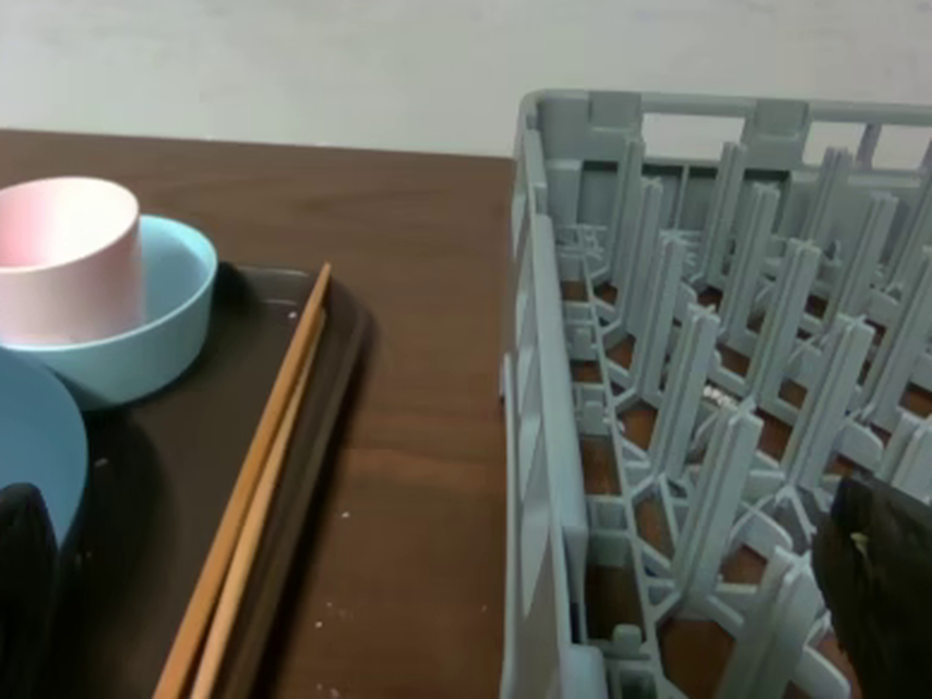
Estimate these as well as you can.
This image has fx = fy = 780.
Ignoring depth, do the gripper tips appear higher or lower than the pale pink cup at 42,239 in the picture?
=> lower
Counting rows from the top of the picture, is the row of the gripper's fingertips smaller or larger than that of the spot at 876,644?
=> smaller
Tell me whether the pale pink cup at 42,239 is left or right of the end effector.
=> left
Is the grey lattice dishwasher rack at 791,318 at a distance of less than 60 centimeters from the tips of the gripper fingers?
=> yes
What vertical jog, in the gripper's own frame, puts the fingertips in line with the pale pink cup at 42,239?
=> down 64 millimeters
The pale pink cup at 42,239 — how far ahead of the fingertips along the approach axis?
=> about 247 millimeters
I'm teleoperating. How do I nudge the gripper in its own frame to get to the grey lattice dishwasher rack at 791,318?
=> right 154 millimeters / down 87 millimeters / forward 218 millimeters
